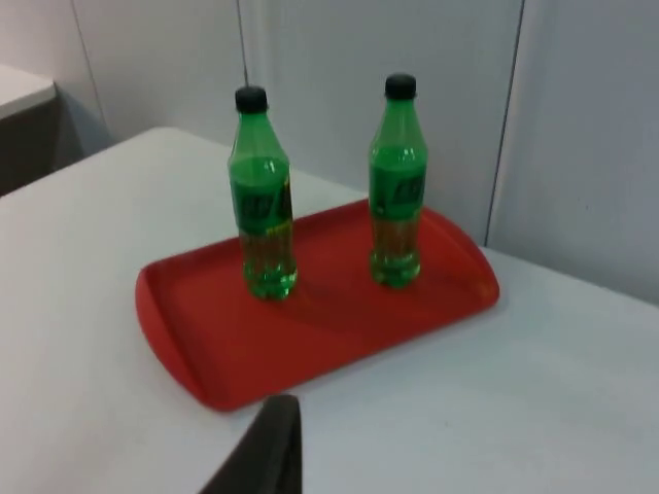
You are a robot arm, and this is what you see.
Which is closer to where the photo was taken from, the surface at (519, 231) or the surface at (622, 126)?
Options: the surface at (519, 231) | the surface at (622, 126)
the surface at (622, 126)
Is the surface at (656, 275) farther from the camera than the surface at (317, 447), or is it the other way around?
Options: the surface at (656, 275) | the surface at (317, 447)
the surface at (656, 275)
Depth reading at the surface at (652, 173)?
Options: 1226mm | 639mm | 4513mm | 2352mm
639mm
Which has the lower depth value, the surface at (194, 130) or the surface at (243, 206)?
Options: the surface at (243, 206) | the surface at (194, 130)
the surface at (243, 206)
